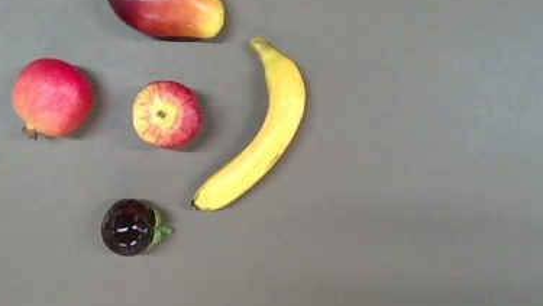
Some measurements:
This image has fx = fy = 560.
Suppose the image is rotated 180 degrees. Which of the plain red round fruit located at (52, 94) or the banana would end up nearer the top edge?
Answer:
the banana
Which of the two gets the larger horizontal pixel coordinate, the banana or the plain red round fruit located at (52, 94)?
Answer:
the banana
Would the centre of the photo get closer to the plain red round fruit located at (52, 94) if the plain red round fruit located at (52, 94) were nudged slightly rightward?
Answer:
yes
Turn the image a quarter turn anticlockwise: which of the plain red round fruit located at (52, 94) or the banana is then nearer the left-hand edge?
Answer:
the plain red round fruit
